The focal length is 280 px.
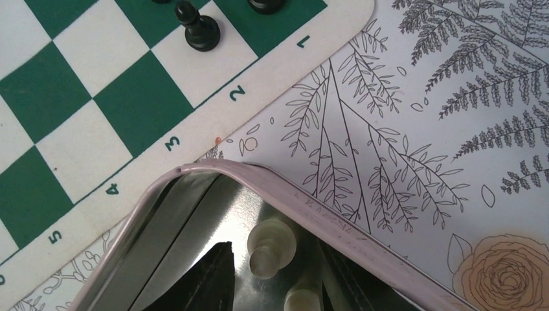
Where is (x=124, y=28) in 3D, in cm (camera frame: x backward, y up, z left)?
(-13.2, 6.2, 7.2)

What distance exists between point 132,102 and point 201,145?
0.040 metres

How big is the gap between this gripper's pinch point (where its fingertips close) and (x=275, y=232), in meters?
0.016

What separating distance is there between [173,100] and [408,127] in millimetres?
104

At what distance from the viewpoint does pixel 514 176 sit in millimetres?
111

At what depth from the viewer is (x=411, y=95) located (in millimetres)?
117

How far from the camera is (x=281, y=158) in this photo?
122 millimetres

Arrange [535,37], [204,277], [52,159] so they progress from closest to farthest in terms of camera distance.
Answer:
[204,277] → [535,37] → [52,159]

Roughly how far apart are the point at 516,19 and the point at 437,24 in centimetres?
3.0

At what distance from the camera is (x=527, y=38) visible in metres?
0.112

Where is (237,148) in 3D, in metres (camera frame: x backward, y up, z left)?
(-0.125, 0.004, 0.017)

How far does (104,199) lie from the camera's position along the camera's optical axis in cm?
13.0

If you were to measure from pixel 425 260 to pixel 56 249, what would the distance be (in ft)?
0.554

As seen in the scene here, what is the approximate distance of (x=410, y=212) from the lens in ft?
0.379

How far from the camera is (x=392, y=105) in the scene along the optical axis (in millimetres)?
118

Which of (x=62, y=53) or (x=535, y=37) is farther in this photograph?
(x=62, y=53)

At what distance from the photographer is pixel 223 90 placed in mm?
125

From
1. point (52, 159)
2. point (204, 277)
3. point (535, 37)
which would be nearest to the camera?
point (204, 277)

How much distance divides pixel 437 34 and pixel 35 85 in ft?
0.622

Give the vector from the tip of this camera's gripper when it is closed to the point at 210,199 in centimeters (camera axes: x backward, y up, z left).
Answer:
(-2.6, 1.6, 3.1)

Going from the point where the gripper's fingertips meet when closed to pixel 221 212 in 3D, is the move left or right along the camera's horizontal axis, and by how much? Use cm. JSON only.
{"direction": "left", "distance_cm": 2.6}

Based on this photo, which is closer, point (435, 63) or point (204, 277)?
point (204, 277)

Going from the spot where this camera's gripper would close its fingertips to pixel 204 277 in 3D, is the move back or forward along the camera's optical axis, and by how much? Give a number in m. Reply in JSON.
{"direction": "back", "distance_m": 0.028}

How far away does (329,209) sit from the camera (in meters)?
0.118

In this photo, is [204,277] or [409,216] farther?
[409,216]

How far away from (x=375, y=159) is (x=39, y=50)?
0.169 meters

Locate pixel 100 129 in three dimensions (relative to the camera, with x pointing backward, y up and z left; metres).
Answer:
(-0.132, 0.013, 0.084)
